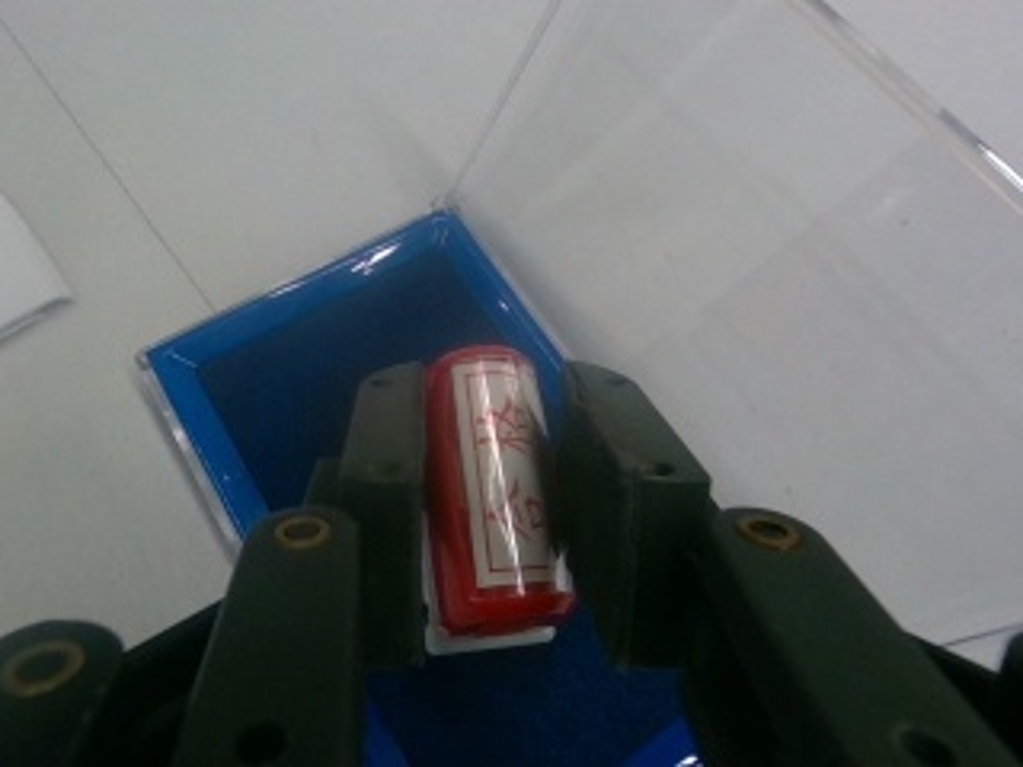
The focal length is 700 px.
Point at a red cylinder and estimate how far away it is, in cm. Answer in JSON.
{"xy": [503, 592], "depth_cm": 9.2}
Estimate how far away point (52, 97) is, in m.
0.204
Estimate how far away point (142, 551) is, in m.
0.155
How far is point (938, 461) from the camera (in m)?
0.175
